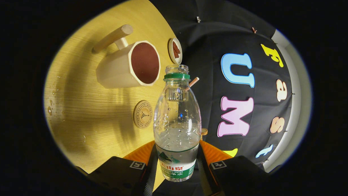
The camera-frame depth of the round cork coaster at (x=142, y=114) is 25.7 centimeters.
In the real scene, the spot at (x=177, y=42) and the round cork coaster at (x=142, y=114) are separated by 62.7 centimeters, point to point.
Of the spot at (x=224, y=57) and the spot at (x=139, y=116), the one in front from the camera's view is the spot at (x=139, y=116).
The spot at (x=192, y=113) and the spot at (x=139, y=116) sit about 19.1 centimeters from each other.
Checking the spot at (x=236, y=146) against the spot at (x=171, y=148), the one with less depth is the spot at (x=171, y=148).
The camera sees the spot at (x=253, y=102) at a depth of 50.6 centimeters.
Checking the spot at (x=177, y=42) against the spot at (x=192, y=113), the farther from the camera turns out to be the spot at (x=177, y=42).
